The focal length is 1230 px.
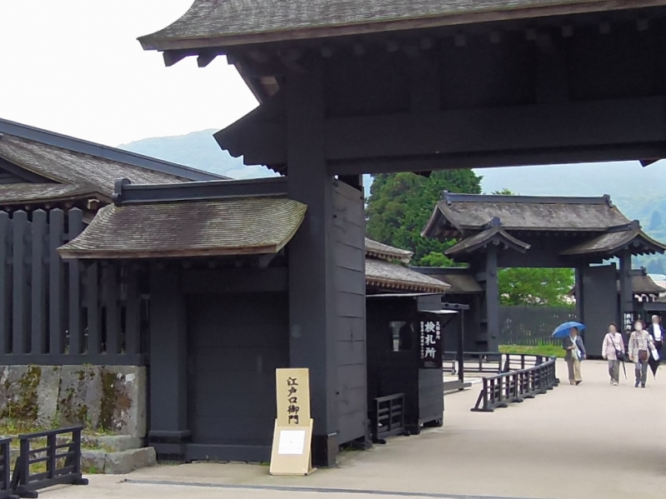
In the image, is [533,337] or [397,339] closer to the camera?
[397,339]

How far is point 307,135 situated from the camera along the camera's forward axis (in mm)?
17037

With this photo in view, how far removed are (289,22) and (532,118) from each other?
351cm

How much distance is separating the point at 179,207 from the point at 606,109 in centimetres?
621

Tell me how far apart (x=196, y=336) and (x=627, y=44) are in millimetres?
7226

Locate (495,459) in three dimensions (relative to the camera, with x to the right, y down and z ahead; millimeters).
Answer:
(2312, 2957, 17803)

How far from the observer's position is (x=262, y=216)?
16.7 m

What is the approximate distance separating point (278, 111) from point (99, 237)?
10.1 feet

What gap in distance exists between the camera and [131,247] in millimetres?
16498

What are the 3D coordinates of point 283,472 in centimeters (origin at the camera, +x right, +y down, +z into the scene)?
(-63, 284, 1608)

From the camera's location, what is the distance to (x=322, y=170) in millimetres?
16992

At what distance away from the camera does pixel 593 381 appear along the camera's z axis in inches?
1499

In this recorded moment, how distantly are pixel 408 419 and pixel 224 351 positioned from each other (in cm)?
550

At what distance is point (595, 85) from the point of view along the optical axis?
1591cm

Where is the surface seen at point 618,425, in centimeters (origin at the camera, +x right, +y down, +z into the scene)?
(534, 325, 2332)

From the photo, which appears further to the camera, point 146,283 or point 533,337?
point 533,337

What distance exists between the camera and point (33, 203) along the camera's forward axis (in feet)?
71.7

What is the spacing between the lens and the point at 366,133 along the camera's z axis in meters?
16.8

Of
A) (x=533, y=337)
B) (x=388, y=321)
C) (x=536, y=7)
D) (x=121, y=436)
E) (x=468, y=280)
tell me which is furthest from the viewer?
(x=533, y=337)

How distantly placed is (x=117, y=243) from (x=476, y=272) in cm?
2978

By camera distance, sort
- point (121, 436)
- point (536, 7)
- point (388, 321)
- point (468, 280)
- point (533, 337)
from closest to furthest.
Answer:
point (536, 7) → point (121, 436) → point (388, 321) → point (468, 280) → point (533, 337)

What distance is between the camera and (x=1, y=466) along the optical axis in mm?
13889

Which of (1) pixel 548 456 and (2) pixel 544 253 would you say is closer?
(1) pixel 548 456
